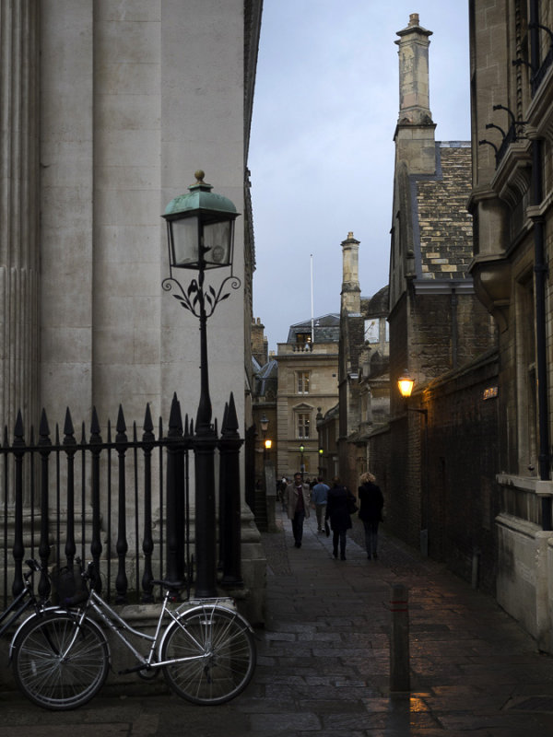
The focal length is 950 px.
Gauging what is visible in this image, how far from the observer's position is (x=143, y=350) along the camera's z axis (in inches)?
384

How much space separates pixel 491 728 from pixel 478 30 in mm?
9875

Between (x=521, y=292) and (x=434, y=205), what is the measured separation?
14.5 metres

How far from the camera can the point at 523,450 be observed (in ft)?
37.9

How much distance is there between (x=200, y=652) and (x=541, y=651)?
163 inches

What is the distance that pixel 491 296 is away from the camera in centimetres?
1230

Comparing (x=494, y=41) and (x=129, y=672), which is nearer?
(x=129, y=672)

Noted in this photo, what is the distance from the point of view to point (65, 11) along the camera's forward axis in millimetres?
9758

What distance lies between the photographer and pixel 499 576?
12.2 meters

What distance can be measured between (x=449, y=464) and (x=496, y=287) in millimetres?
5969

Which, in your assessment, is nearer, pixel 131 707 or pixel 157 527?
pixel 131 707

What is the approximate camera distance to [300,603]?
12.5 m

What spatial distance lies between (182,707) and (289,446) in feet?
222

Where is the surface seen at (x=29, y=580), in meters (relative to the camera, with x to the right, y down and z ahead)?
(-2.04, 1.75, 7.83)

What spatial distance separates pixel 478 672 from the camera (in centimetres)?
842

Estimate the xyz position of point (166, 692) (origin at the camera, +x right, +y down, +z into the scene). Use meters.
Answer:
(-0.82, 2.40, 7.04)

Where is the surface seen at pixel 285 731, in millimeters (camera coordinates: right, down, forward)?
(58, 2414, 6316)

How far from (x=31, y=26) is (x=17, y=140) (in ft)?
4.07

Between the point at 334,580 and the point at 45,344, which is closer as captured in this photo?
the point at 45,344

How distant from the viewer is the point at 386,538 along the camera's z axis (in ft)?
82.9

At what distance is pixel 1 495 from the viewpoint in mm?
8539

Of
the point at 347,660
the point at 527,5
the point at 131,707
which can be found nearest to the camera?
the point at 131,707

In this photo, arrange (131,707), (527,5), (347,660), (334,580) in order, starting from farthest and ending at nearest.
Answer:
(334,580), (527,5), (347,660), (131,707)
